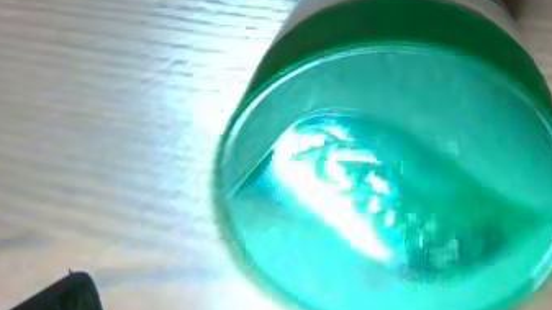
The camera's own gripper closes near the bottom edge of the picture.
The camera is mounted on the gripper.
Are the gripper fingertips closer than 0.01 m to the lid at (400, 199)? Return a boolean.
False

